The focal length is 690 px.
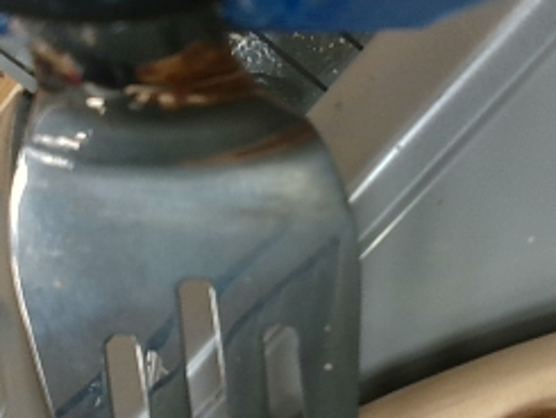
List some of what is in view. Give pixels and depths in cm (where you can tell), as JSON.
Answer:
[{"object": "fork", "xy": [189, 257]}, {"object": "oven", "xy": [495, 144], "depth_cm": 12.2}]

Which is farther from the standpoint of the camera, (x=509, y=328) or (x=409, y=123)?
(x=509, y=328)

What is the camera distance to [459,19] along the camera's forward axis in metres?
0.117

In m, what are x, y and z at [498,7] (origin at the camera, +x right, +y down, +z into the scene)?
(0.036, -0.033, 0.113)

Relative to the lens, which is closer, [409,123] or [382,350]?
[409,123]

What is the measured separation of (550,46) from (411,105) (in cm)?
2.4

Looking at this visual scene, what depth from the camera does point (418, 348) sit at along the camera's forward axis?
142 mm

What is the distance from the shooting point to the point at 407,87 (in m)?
0.120

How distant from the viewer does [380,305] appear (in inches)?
5.32

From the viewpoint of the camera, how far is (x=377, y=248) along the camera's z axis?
0.422 feet

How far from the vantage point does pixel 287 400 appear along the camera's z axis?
0.139 meters

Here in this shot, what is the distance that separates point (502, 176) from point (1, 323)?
0.431ft

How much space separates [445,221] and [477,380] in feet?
0.103

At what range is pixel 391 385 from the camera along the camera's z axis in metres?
0.146

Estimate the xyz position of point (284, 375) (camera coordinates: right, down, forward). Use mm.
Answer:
(1, 33, 136)

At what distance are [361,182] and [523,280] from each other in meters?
0.042

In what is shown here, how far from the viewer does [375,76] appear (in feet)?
0.416
